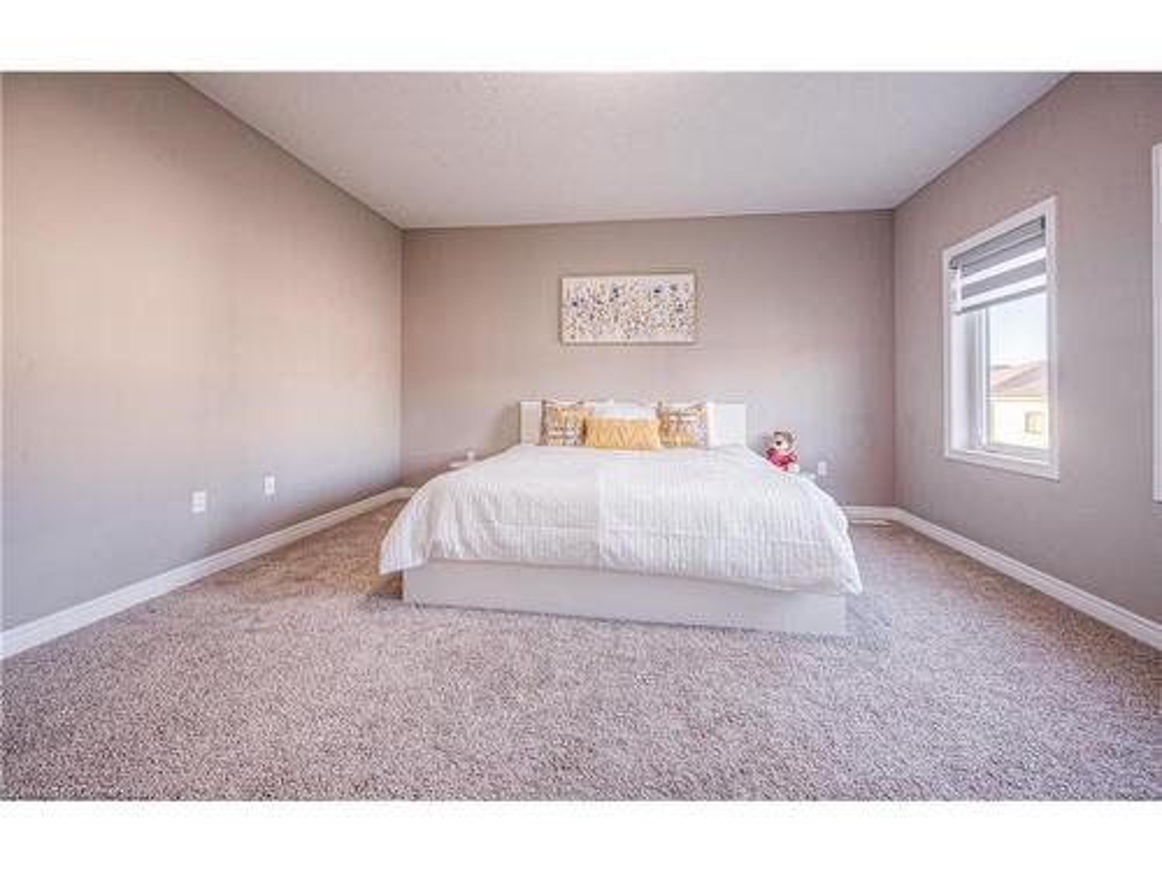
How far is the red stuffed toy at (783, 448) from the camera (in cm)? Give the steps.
Endpoints: (783, 430), (783, 470)
Physical size ≈ 31.4 cm
Apparent size = 470 - 430 = 40 px
Focal length ≈ 440 px
Distance from the camera = focal length * physical size / apparent size = 440 * 31.4 / 40 = 345.4 cm
